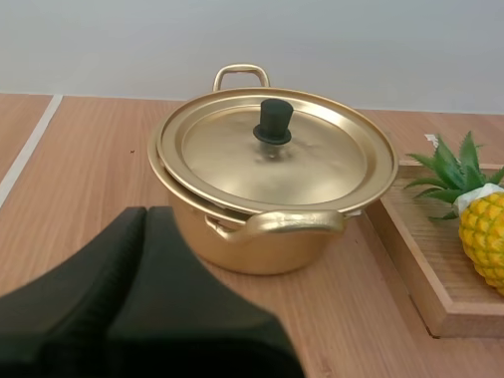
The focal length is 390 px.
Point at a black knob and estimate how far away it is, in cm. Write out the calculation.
Position in the image: (271, 131)
Edges: (270, 142), (282, 100)
Span in the image = √((282 - 270)² + (142 - 100)²) = 44 px
Real span ≈ 3.1 cm
Distance = focal length · real span / span in the image = 390 · 3.1 / 44 = 27.5 cm
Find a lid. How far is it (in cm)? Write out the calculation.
Position in the image: (258, 149)
Edges: (178, 109), (377, 198)
Span in the image = √((377 - 178)² + (198 - 109)²) = 218 px
Real span ≈ 16.4 cm
Distance = focal length · real span / span in the image = 390 · 16.4 / 218 = 29.3 cm
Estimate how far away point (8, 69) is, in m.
0.474
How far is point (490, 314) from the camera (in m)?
0.233
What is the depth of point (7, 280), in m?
0.261
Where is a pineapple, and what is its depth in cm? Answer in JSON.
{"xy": [481, 208], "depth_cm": 26.7}
